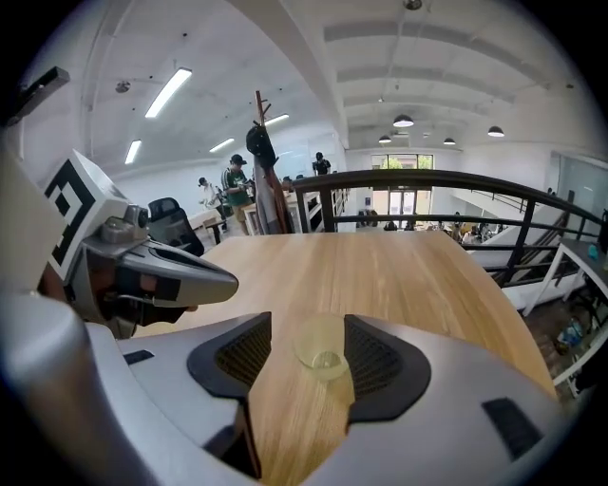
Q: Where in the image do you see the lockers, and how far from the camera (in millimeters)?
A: I don't see the lockers anywhere in the frame.
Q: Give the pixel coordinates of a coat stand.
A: (263, 172)
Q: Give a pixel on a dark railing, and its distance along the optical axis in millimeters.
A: (427, 181), 510 mm
